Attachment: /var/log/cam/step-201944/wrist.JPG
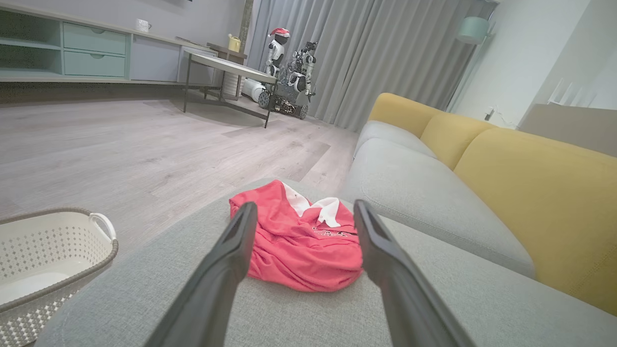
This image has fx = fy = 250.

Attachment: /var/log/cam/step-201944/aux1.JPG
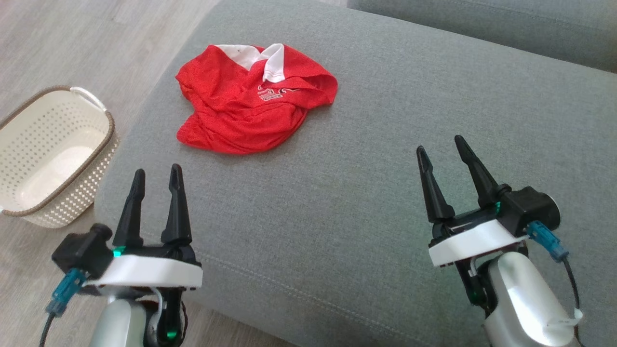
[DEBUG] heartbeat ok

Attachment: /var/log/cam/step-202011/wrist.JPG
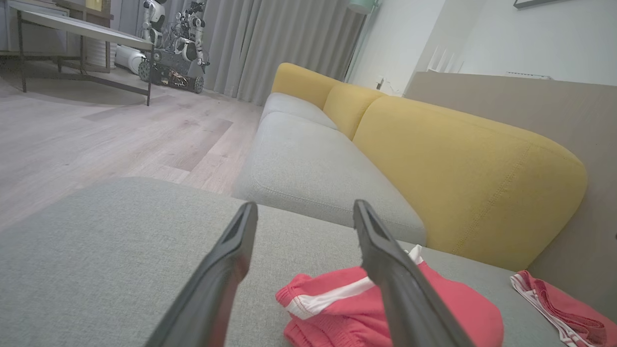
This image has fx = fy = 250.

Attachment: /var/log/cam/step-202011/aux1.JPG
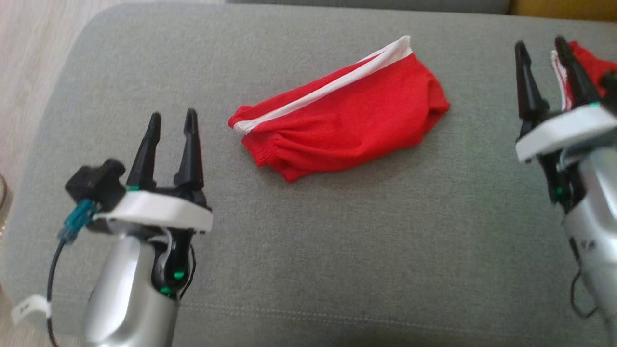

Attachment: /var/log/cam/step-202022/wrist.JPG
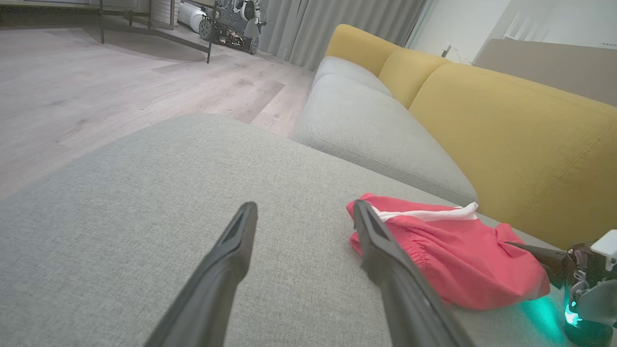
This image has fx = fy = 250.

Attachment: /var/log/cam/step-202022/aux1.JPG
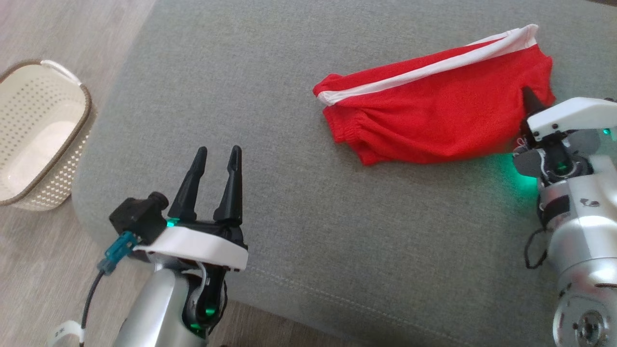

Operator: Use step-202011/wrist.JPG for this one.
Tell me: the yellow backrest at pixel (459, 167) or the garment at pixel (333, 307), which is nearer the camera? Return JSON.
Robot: {"estimate": "garment"}
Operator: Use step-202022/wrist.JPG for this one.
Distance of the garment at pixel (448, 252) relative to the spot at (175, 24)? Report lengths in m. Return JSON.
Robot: {"estimate_m": 3.52}
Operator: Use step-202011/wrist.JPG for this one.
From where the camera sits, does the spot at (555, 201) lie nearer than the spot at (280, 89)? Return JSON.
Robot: {"estimate": true}
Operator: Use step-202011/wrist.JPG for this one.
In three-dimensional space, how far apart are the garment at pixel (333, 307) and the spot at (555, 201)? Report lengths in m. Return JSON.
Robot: {"estimate_m": 0.75}
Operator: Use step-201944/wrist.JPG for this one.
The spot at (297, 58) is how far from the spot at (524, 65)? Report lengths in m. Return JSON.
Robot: {"estimate_m": 2.44}
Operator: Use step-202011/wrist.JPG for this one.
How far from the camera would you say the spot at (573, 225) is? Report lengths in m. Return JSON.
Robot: {"estimate_m": 0.67}
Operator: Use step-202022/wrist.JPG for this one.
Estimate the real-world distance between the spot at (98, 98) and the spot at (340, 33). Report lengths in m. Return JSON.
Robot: {"estimate_m": 2.32}
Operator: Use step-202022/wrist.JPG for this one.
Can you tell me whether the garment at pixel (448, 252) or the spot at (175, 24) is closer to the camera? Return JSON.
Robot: {"estimate": "garment at pixel (448, 252)"}
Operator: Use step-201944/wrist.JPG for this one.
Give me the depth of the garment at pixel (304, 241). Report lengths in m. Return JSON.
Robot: {"estimate_m": 0.31}
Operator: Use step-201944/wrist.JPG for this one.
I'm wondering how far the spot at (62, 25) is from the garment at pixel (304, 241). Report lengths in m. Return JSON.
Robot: {"estimate_m": 1.86}
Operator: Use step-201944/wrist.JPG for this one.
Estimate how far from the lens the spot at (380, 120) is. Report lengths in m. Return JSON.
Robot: {"estimate_m": 2.90}
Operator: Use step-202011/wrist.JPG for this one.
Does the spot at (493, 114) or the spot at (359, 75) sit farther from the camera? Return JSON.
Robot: {"estimate": "spot at (359, 75)"}
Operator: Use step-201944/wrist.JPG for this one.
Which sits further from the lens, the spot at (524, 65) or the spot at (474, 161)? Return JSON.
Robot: {"estimate": "spot at (524, 65)"}
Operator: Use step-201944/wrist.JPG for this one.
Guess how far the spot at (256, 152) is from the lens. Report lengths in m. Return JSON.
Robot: {"estimate_m": 1.69}
